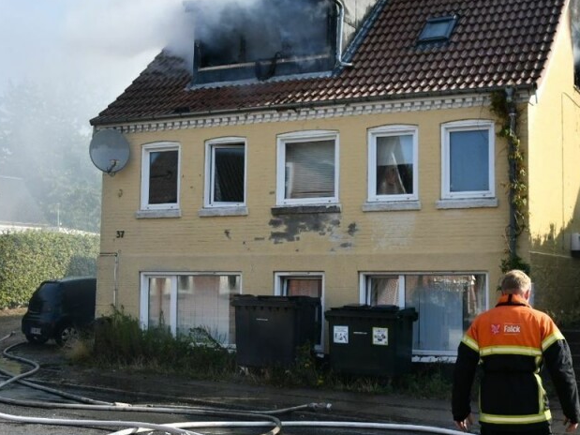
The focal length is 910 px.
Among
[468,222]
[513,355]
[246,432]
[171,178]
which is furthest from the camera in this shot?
[171,178]

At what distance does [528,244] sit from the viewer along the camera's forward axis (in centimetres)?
1467

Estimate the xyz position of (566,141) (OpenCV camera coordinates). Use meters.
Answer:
(5.31, -1.47, 17.45)

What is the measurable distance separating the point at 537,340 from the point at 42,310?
15.6 meters

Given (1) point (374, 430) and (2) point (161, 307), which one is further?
(2) point (161, 307)

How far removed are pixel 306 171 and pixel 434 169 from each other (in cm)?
255

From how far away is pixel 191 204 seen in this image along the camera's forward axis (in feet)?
58.2

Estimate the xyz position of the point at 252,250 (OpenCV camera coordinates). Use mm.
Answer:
(-703, 623, 16987)

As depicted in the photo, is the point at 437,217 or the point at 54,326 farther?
the point at 54,326

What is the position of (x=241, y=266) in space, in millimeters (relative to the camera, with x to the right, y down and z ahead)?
(-917, 925, 17066)

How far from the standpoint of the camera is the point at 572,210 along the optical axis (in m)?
17.7

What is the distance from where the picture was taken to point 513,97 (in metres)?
14.8

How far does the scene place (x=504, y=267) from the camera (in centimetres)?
1461

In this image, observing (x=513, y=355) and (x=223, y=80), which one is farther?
(x=223, y=80)

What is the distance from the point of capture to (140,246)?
59.7 feet

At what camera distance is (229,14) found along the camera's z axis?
1842 centimetres

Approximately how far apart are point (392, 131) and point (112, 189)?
611 cm

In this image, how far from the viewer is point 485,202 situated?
49.2 ft

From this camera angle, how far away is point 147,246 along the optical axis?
59.5 feet

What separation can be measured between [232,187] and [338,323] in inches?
163

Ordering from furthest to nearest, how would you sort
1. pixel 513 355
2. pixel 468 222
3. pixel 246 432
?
pixel 468 222 → pixel 246 432 → pixel 513 355

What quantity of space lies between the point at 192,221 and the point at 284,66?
355 centimetres

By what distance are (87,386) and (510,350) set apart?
31.2 feet
